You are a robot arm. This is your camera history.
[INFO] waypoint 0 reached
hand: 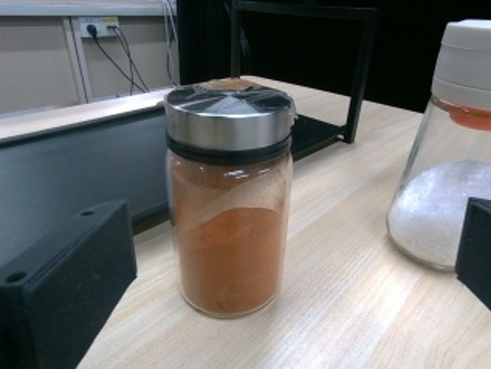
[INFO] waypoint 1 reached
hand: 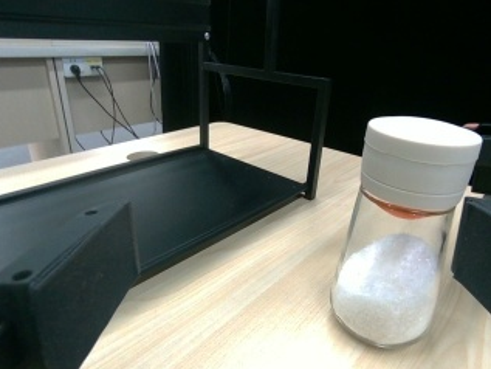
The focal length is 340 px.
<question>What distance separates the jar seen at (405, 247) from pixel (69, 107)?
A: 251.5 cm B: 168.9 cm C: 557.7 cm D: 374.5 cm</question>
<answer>B</answer>
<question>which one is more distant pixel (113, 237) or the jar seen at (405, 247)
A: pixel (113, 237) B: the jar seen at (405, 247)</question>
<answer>B</answer>
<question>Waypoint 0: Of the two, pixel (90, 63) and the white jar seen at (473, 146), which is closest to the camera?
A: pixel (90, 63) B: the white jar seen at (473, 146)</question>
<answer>B</answer>
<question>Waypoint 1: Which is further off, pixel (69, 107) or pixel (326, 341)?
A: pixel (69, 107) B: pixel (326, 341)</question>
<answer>A</answer>
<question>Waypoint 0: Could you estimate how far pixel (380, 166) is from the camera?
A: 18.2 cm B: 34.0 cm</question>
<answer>B</answer>
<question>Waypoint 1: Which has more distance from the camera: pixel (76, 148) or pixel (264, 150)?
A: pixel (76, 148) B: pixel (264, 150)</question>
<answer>A</answer>
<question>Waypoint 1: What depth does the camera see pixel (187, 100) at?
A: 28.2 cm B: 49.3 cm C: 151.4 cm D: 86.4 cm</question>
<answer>C</answer>
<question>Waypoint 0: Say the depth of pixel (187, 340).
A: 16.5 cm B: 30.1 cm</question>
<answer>A</answer>
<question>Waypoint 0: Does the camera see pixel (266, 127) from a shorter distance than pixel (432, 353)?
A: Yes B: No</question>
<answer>A</answer>
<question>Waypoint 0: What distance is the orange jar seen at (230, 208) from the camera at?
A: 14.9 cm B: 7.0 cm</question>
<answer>A</answer>
